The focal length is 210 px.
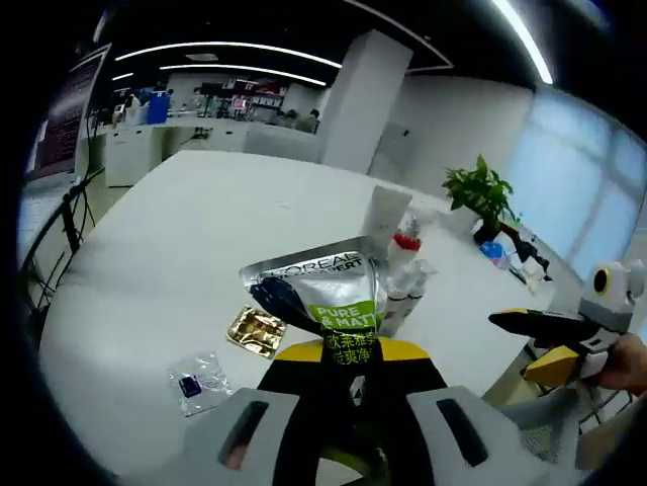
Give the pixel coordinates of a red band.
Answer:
(406, 243)

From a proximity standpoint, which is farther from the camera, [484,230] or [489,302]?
[484,230]

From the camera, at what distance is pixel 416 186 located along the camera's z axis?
2772 mm

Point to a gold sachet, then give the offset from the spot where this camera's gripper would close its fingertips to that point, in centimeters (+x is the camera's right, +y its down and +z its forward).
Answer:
(256, 330), offset (-10.6, 5.0, 11.0)

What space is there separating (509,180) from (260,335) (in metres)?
2.47

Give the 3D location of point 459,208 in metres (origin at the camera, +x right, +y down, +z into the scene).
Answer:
(0.511, -0.181, 0.844)

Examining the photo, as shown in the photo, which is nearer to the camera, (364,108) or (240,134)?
(240,134)

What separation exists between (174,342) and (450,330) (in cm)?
43.2

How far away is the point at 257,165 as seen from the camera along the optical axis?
77.7 centimetres

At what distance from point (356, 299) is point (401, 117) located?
364.6 cm

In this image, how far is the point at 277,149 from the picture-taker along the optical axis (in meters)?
1.12

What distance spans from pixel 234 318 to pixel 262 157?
0.90 metres

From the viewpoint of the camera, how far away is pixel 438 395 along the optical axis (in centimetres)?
5.5

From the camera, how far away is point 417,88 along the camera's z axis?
2610 millimetres

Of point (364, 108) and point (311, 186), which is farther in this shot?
point (364, 108)

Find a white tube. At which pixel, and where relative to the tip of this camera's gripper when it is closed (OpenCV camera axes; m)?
[386,215], offset (0.052, -0.090, 0.121)

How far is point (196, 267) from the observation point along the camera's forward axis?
0.28 meters

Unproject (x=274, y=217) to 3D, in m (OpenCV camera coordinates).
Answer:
(-0.164, -0.074, 0.479)

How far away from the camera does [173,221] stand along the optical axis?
1.096 ft

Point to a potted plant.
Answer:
[479,192]

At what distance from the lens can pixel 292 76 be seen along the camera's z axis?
4.15m

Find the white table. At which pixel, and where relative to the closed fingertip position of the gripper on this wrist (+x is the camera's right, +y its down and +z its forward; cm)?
[181,234], offset (-30.6, -7.7, 19.3)
